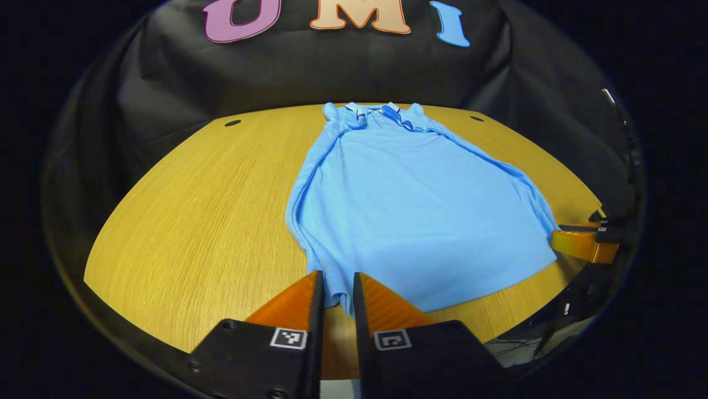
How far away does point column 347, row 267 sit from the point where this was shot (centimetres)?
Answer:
15.8 cm.
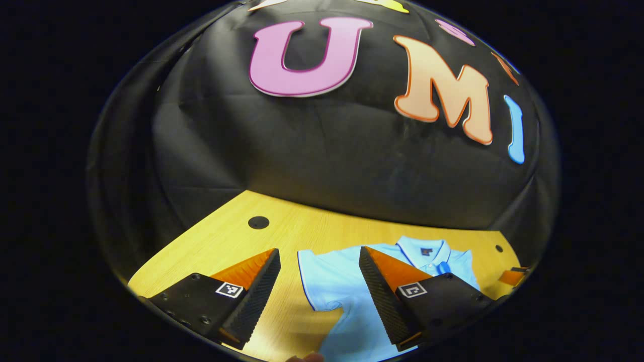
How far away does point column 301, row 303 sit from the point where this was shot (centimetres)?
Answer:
17.6 cm.
